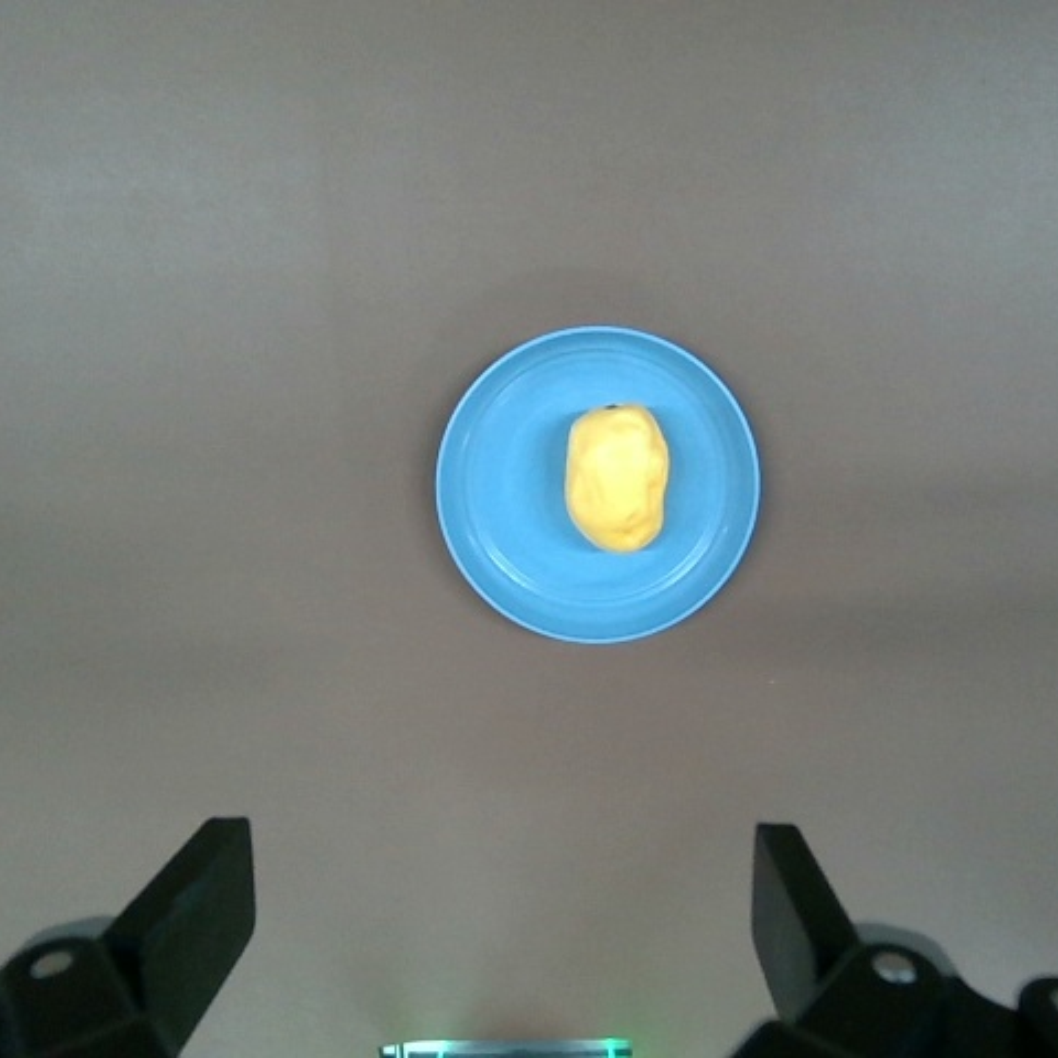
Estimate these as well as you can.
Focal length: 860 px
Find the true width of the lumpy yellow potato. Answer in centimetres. 6.0 centimetres
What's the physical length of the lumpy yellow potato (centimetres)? 8.7 centimetres
